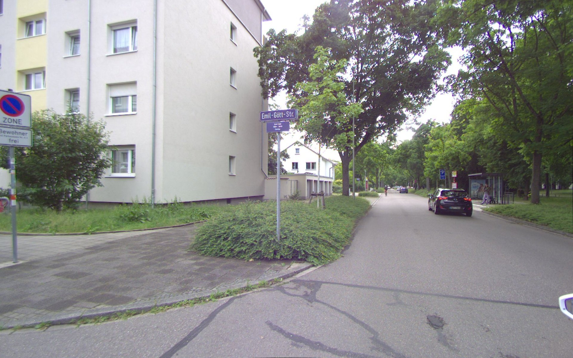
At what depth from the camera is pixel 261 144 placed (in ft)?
78.4

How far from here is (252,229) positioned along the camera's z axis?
630 centimetres

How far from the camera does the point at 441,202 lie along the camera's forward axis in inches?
609

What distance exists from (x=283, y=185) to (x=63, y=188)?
1661 cm

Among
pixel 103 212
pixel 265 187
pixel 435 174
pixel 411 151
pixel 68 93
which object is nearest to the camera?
pixel 103 212

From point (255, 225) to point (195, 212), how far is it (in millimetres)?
5678

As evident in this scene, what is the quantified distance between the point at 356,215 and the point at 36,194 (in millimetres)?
12477

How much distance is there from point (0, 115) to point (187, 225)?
5769 mm

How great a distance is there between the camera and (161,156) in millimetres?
12859

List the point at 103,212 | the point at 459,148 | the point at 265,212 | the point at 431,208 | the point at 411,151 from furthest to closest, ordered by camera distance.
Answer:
the point at 411,151
the point at 459,148
the point at 431,208
the point at 103,212
the point at 265,212

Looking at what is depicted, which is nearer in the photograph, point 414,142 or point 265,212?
point 265,212

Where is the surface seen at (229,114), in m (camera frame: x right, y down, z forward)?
(-3.93, -4.25, 19.44)

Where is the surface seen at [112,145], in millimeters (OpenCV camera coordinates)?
(-8323, -1635, 13868)

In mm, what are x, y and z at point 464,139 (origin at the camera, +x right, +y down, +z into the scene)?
(19645, -4464, 32818)

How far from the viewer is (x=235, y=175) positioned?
64.2 feet

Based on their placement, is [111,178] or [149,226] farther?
[111,178]

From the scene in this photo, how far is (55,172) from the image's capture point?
1016 centimetres

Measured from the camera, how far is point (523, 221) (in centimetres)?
1291

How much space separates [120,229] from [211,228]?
12.5 feet

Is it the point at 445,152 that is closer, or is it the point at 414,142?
the point at 445,152

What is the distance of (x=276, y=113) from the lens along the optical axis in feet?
19.4

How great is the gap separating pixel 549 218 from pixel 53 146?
18.0m

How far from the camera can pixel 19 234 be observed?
7.99 meters
